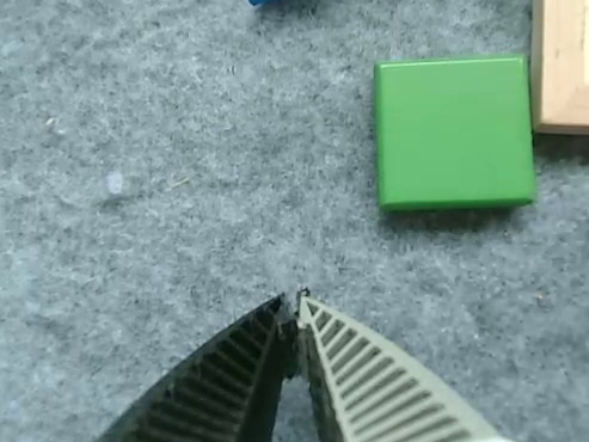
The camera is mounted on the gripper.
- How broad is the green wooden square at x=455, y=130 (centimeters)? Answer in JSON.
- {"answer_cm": 3.5}
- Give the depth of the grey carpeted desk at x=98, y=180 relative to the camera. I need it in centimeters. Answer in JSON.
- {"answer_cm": 14.0}
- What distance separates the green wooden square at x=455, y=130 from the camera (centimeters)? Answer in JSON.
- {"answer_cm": 12.4}
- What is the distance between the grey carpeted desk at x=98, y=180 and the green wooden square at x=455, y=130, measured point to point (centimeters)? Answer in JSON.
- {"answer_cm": 9.1}
